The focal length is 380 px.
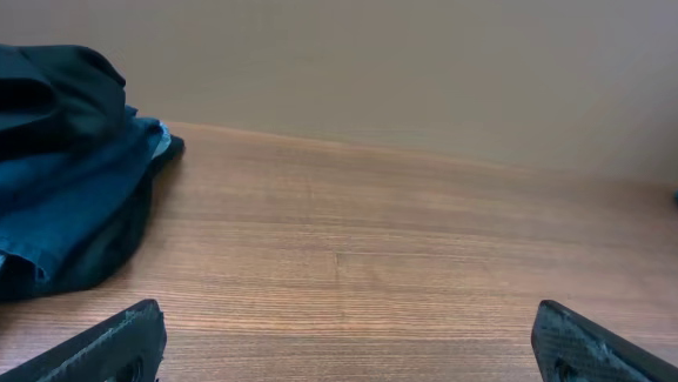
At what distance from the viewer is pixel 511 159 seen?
69.0 cm

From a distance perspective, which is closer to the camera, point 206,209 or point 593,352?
point 593,352

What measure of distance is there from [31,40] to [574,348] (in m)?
0.67

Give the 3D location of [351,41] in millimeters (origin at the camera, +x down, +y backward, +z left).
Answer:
(-216, -548, -19)

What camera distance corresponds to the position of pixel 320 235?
1.352 feet

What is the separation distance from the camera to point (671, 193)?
730 mm

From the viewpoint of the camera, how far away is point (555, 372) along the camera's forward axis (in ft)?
0.28

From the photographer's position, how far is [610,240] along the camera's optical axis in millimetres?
520

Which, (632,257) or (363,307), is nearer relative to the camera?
(363,307)

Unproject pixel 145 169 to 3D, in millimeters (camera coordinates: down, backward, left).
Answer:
(-22, -395, 198)

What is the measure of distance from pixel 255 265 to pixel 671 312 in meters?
0.45

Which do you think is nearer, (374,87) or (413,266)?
(413,266)

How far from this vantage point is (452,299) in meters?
0.36

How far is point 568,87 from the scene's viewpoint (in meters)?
0.62

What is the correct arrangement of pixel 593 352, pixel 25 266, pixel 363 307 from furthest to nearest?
pixel 363 307 → pixel 25 266 → pixel 593 352

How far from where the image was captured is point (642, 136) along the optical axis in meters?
0.69

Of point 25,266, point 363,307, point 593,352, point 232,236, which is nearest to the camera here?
point 593,352

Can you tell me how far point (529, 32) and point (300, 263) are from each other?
1.602 ft

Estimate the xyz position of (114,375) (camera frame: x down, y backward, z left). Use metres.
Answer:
(0.038, -0.080, 0.046)

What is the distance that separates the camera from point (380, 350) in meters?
0.30

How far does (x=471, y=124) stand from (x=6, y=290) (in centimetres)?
61.6

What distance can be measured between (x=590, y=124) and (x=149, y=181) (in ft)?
2.32

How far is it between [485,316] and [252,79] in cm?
44.3
